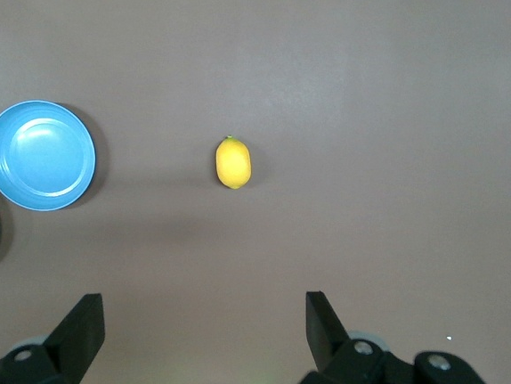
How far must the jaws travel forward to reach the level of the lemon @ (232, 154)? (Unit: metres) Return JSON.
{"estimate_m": 0.419}
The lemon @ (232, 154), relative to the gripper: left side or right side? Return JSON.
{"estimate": "right"}
